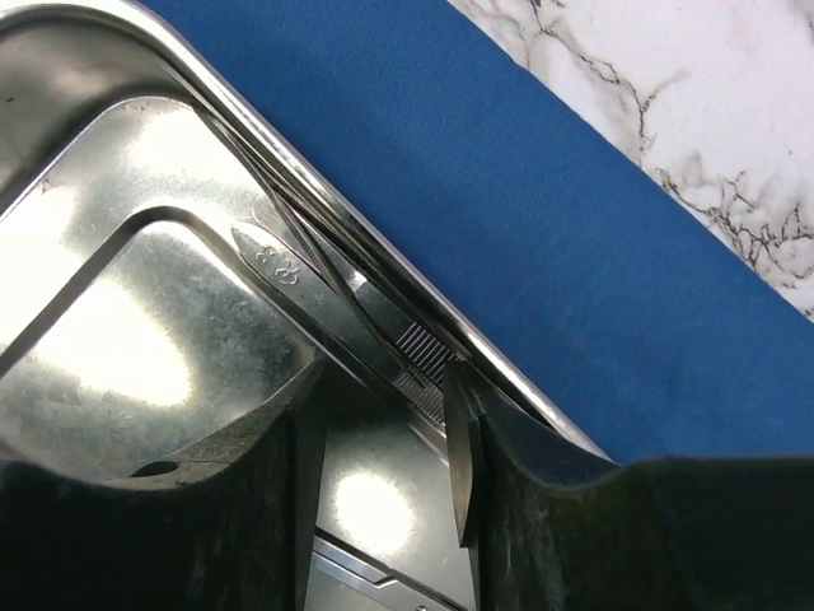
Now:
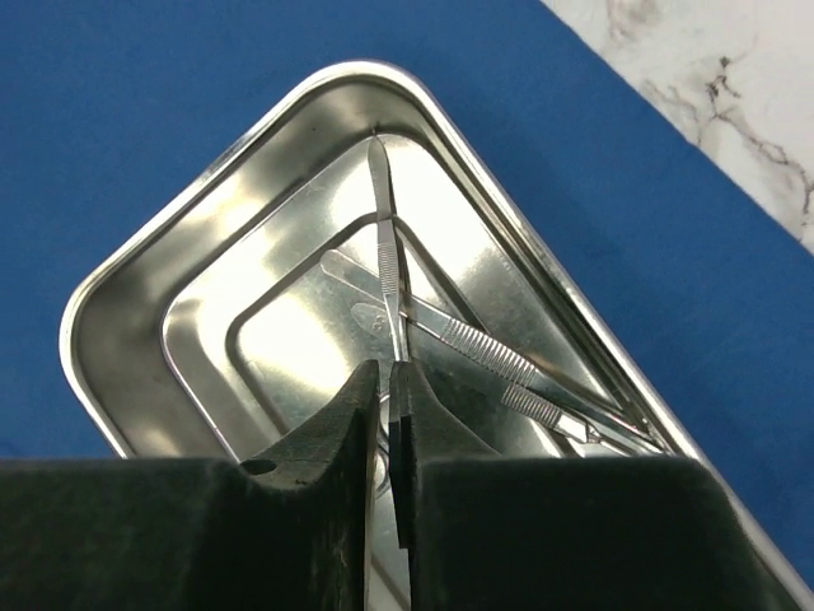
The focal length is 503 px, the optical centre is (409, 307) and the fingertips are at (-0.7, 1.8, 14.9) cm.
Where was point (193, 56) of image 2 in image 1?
out of view
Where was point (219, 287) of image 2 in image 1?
out of view
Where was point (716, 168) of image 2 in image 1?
[551, 94]
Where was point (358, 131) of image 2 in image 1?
[93, 96]
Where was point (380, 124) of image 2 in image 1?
[125, 82]
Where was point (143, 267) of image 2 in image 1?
out of view
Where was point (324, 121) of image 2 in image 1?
[24, 86]
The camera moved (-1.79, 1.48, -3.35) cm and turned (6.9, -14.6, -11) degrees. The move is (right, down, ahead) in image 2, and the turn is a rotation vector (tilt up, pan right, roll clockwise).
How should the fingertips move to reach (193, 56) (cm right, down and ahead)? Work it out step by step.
Match in image 1: out of view, so can't triangulate
Estimated depth ~ 20.8 cm
Right of the camera = (x - centre x) * depth / focal length = (193 - 409) * 20.8 / 503 = -8.9 cm
Down from the camera = (y - centre y) * depth / focal length = (56 - 307) * 20.8 / 503 = -10.4 cm
From the fingertips = (right, down, depth) - fingertips = (-8.9, -10.4, 20.8) - (-0.7, 1.8, 14.9) = (-8.2, -12.2, 5.9) cm
Between the fingers? no
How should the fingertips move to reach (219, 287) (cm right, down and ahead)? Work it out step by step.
Match in image 1: out of view, so can't triangulate
Estimated depth ~ 20.8 cm
Right of the camera = (x - centre x) * depth / focal length = (219 - 409) * 20.8 / 503 = -7.9 cm
Down from the camera = (y - centre y) * depth / focal length = (287 - 307) * 20.8 / 503 = -0.8 cm
From the fingertips = (right, down, depth) - fingertips = (-7.9, -0.8, 20.8) - (-0.7, 1.8, 14.9) = (-7.2, -2.6, 5.9) cm
Between the fingers? no
